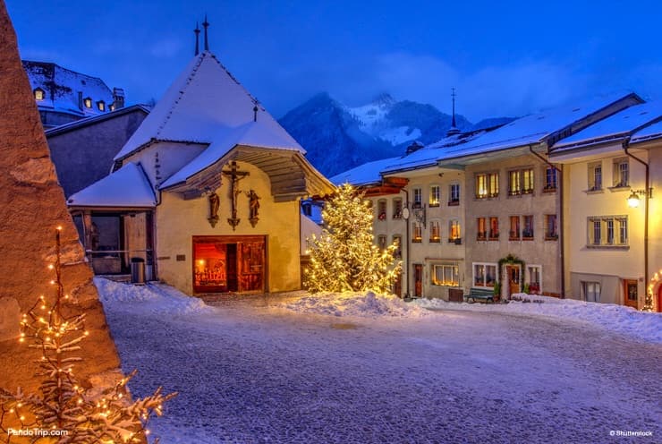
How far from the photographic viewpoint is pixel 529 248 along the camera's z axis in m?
29.6

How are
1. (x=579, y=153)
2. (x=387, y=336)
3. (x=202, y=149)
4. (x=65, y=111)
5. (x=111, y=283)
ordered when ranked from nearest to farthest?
(x=387, y=336)
(x=111, y=283)
(x=202, y=149)
(x=579, y=153)
(x=65, y=111)

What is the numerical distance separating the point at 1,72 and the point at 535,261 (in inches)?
1132

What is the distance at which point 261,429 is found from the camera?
6520mm

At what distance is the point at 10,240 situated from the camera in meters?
3.78

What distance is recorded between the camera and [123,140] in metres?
31.4

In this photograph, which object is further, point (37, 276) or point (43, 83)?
point (43, 83)

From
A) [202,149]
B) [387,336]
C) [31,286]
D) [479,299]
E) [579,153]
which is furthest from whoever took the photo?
[479,299]

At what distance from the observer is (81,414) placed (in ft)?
11.7

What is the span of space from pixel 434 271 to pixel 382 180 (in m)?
7.15

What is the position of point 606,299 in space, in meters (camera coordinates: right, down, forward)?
(12.61, 3.55, 25.41)

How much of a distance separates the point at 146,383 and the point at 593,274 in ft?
76.8

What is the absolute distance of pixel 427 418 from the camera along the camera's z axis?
7.05 metres

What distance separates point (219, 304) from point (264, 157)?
226 inches

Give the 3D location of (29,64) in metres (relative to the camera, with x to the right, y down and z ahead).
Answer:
(-26.13, -13.59, 47.97)

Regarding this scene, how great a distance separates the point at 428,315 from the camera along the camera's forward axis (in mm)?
16469

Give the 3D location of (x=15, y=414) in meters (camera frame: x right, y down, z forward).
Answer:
(-2.08, 1.27, 3.65)

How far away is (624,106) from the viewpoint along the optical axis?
29625mm

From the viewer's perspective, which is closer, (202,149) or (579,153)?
(202,149)

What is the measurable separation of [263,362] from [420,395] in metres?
3.18

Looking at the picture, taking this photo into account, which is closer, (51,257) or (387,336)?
(51,257)

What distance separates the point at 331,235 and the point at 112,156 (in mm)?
17808

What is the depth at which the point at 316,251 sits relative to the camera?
64.0 ft
